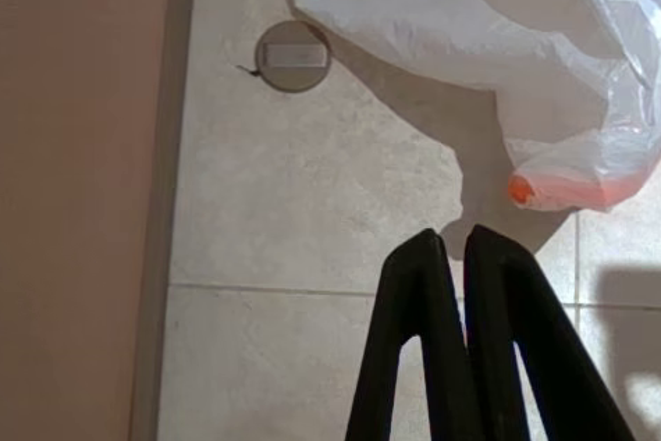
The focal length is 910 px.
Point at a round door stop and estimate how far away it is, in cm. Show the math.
Position in the image: (291, 46)
Endpoints: (256, 56), (330, 56)
Span in the image = 330 - 256 = 74 px
True span ≈ 5.8 cm
Depth = focal length × true span / span in the image = 910 × 5.8 / 74 = 71.3 cm
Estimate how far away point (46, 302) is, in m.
0.458
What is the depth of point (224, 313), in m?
0.677
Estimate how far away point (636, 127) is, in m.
0.475
